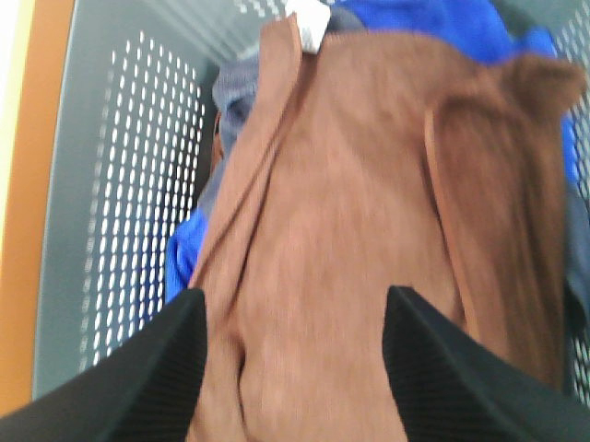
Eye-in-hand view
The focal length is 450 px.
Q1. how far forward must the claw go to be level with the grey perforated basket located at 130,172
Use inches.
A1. ~6.3 inches.

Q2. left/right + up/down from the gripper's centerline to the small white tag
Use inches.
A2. 0.5 inches to the right and 2.9 inches up.

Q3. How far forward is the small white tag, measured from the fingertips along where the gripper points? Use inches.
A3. ~8.0 inches.

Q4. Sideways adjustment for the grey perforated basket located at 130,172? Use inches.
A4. 3.7 inches to the left.

